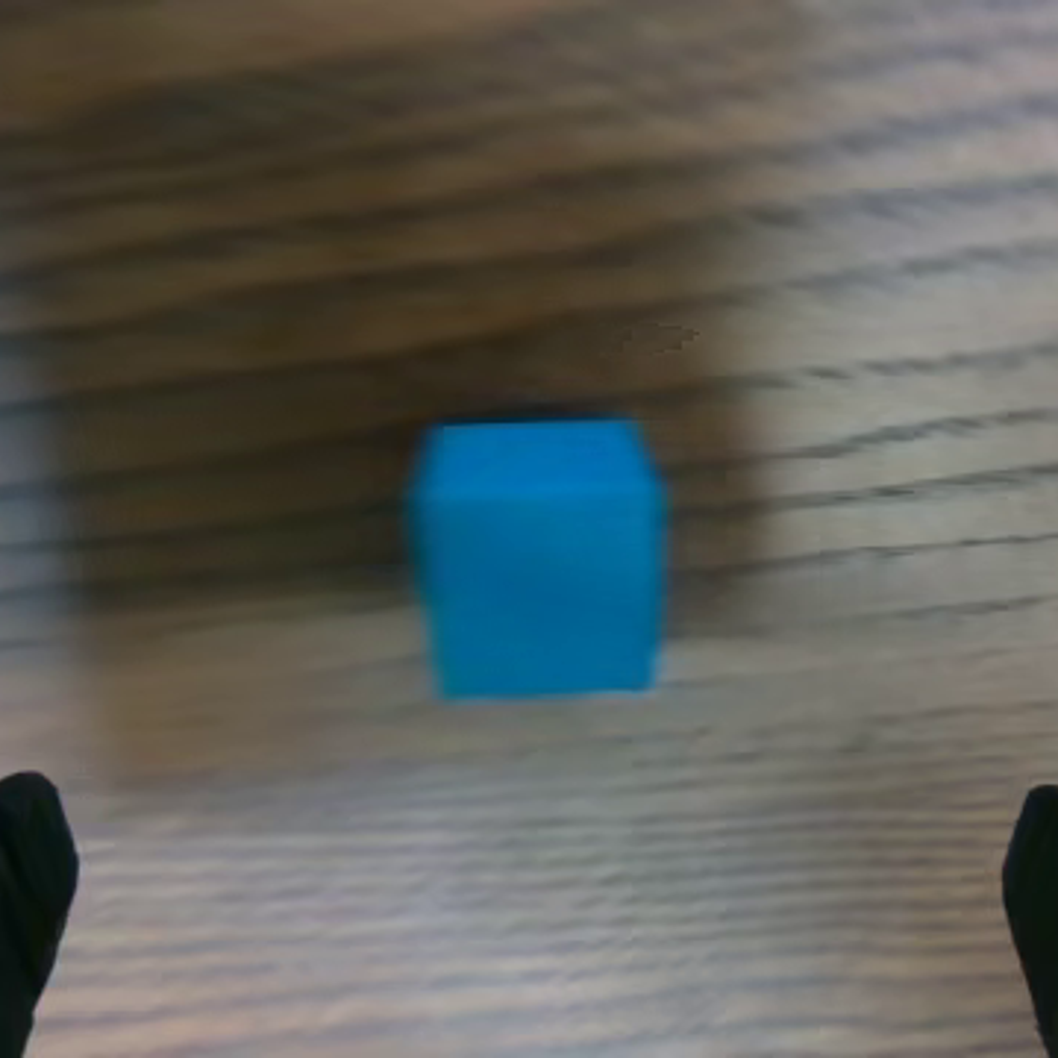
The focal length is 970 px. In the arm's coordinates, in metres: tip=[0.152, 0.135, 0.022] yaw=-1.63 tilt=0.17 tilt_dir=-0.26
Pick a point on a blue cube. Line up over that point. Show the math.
Blue cube: pixel (539, 559)
Going straight down, the gripper lands at: (530, 662)
Offset right in the image ≈ 0.001 m
Offset up in the image ≈ 0.025 m
Image right, in the arm's axes = (cos(yaw), sin(yaw)) = (cos(-1.63), sin(-1.63)) = (-0.059, -0.998)
Image up, in the arm's axes = (-sin(yaw), cos(yaw)) = (0.998, -0.059)
Move = offset right × image right + offset up × image up = 0.001 × (-0.059, -0.998) + 0.025 × (0.998, -0.059) = (0.025, -0.002) m
New position = tip + move = (0.152, 0.135) + (0.025, -0.002) = (0.177, 0.133) m
Length of the move = √(0.025² + (-0.002)²) = 0.025 m
Lined up to begin with (within 0.02 m)? 0.025 ≥ 0.02, so no
